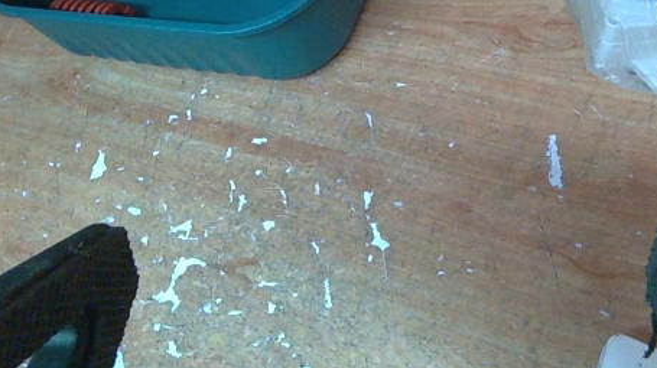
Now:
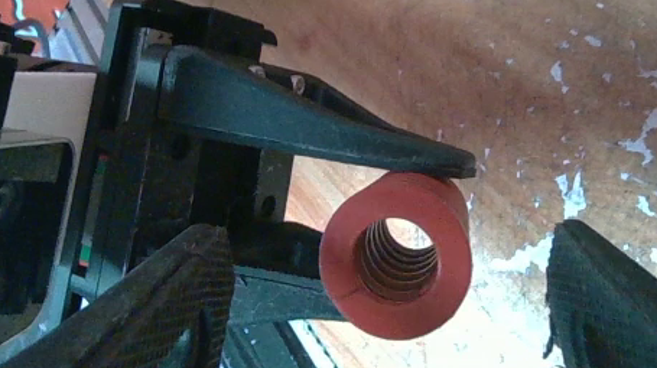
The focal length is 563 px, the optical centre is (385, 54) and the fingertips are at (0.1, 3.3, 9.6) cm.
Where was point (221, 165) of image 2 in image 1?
out of view
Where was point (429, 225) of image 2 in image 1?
out of view
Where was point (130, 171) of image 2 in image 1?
out of view
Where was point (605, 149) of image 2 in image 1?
[142, 307]
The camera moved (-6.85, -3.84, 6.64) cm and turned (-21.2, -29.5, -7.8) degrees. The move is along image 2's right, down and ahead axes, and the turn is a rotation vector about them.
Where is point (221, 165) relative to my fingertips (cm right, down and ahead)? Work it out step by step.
Same point in image 1: out of view, so can't triangulate
Depth by eye ≈ 17.5 cm
Right of the camera = (x − centre x) × depth / focal length = (221 − 385) × 17.5 / 563 = -5.1 cm
Down from the camera = (y − centre y) × depth / focal length = (165 − 54) × 17.5 / 563 = 3.5 cm
Offset = (right, down, depth) − fingertips = (-5.1, 3.5, 17.5) − (0.1, 3.3, 9.6) = (-5.2, 0.2, 7.9) cm
Would the fingertips close on that exact spot? no
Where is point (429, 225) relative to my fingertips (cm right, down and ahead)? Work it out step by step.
Same point in image 1: out of view, so can't triangulate
Depth by eye ≈ 10.8 cm
Right of the camera = (x − centre x) × depth / focal length = (429 − 385) × 10.8 / 563 = 0.8 cm
Down from the camera = (y − centre y) × depth / focal length = (225 − 54) × 10.8 / 563 = 3.3 cm
Offset = (right, down, depth) − fingertips = (0.8, 3.3, 10.8) − (0.1, 3.3, 9.6) = (0.7, 0.0, 1.2) cm
Would the fingertips close on that exact spot? maybe
